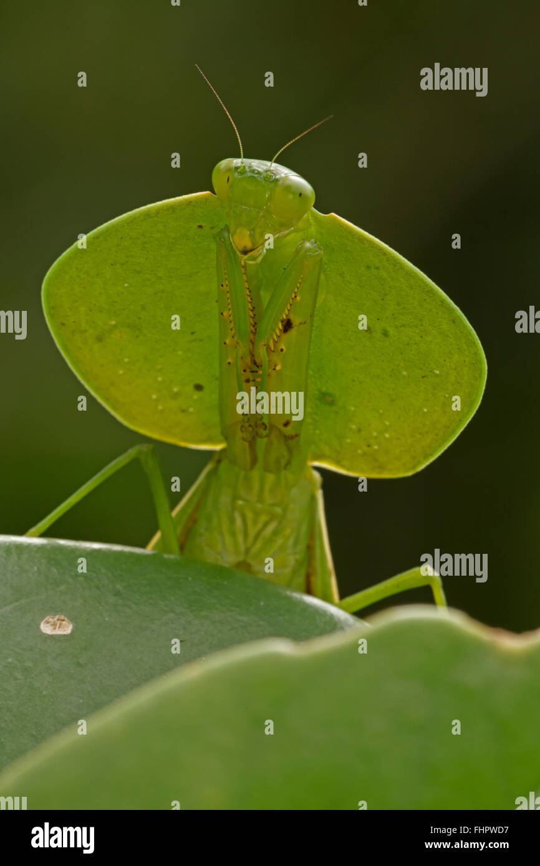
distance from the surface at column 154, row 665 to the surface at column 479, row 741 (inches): 1
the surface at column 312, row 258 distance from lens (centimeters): 11
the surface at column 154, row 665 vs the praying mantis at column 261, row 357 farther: praying mantis at column 261, row 357
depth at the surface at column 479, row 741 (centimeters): 6
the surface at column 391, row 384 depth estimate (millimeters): 115
